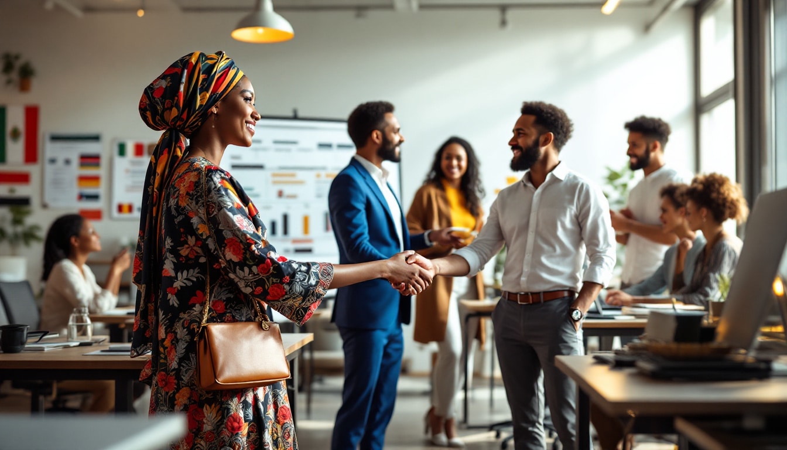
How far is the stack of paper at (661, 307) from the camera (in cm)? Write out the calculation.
Edge pixels: (621, 310), (704, 307)
Actual size ~ 38.6 cm
Apparent size = sqrt((704 - 621)**2 + (310 - 307)**2) = 83 px
Focal length ~ 710 px
Depth = focal length * actual size / apparent size = 710 * 38.6 / 83 = 330.2 cm
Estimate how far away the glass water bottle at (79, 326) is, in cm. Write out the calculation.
Edge pixels: (80, 306), (80, 341)
Actual size ~ 14.4 cm
Apparent size = 341 - 306 = 35 px
Depth = focal length * actual size / apparent size = 710 * 14.4 / 35 = 292.1 cm
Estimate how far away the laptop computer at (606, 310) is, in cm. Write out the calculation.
Edge pixels: (588, 311), (621, 311)
Actual size ~ 15.1 cm
Apparent size = 621 - 588 = 33 px
Depth = focal length * actual size / apparent size = 710 * 15.1 / 33 = 324.9 cm
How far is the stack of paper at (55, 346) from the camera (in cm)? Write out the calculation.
Edge pixels: (24, 347), (77, 345)
Actual size ~ 19.8 cm
Apparent size = sqrt((77 - 24)**2 + (347 - 345)**2) = 53 px
Depth = focal length * actual size / apparent size = 710 * 19.8 / 53 = 265.2 cm
